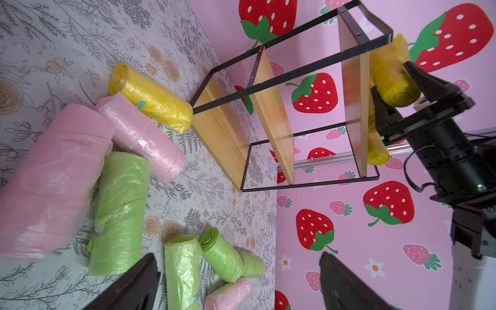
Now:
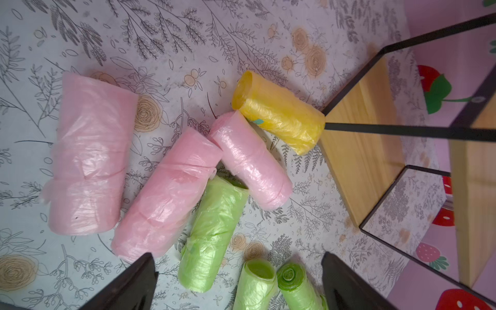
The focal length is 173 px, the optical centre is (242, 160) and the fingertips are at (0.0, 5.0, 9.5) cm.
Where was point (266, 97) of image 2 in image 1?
[143, 83]
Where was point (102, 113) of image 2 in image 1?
out of view
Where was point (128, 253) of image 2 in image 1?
[14, 243]
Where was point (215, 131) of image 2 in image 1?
[101, 107]
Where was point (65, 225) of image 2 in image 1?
out of view
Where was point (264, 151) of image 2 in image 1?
[153, 125]
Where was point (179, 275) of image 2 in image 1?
[93, 269]
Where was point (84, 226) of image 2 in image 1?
out of view
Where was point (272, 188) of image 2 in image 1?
[169, 156]
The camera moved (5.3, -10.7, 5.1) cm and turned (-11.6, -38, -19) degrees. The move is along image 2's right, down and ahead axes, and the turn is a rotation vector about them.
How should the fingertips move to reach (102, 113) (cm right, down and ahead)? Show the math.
Match in image 1: out of view, so can't triangulate
Estimated depth ≈ 14.7 cm
Right of the camera ≈ -11.8 cm
Down from the camera ≈ -3.8 cm
From the fingertips = (right, down, depth) - fingertips = (-11.8, -3.8, 14.7) - (0.0, 5.0, 9.5) = (-11.8, -8.8, 5.2) cm
Would the fingertips close on that exact spot? no
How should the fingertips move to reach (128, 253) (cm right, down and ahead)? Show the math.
Match in image 1: (14, 243)
Lens distortion: small
With the camera's turn undone = (14, 243) rotated by (11.6, 38, 19) degrees = (195, 148)
Shift in y = 148 - 253 = -105 px
Pixels from centre = 148 - 160 = -12 px
Depth = (focal length × move down - pixels from centre × move ahead) / shift = (173 × (-10.7) - (-12) × 5.1) / (-105) = (-1851.1 - (-61.2)) / (-105) = -1789.9 / (-105) = 17.0 cm
Right of the camera ≈ -11.1 cm
Down from the camera ≈ 8.5 cm
From the fingertips = (right, down, depth) - fingertips = (-11.1, 8.5, 17.0) - (0.0, 5.0, 9.5) = (-11.1, 3.5, 7.5) cm
Would the fingertips close on that exact spot? no
